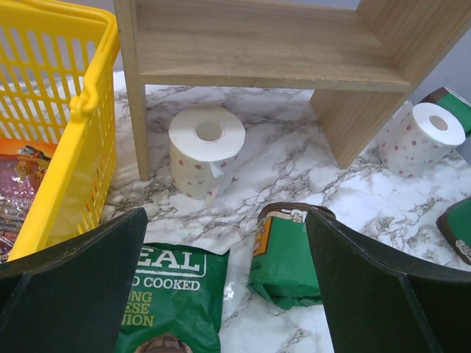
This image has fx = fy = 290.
- If the dark green package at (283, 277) should be pushed away from the roll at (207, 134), do the fingers go on its left or right side in the camera image?
- Left.
- From the wrist camera's view, which side of the dark green package faces away from the gripper: left or right?
- Right.
- Trimming the image upward from its lower edge, which of the dark green package or the roll is the first to be trimmed off?
- The dark green package.
